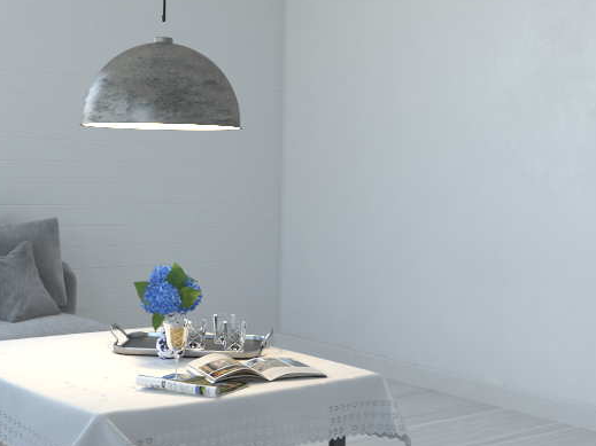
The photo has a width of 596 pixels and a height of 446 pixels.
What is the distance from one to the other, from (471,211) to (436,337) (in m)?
0.89

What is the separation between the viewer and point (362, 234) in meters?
7.30

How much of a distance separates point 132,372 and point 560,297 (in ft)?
10.3

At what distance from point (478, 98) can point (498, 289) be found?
1208 millimetres

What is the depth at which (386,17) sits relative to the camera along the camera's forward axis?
706 cm

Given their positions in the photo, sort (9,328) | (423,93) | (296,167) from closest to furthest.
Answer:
1. (9,328)
2. (423,93)
3. (296,167)

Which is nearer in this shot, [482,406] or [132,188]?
[482,406]

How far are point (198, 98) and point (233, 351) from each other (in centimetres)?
100

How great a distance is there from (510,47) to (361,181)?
5.20 ft

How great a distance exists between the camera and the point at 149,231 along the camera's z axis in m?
7.36

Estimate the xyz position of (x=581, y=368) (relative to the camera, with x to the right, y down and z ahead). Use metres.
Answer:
(1.62, 0.83, 5.85)

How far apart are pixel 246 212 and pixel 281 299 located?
763 mm

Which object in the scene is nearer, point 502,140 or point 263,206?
point 502,140

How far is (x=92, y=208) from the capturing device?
7071 mm

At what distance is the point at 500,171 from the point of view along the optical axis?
20.6 feet

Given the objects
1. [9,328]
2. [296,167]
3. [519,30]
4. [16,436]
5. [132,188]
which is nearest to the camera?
[16,436]

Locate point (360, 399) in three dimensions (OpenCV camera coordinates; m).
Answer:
(0.22, 0.62, 3.59)

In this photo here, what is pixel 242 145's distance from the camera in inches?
308

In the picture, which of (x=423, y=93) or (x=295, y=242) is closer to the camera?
(x=423, y=93)

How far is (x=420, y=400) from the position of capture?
253 inches

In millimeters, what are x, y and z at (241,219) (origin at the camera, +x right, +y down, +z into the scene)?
(-435, -28, 7863)

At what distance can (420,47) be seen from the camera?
6.80 metres

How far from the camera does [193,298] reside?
3767mm
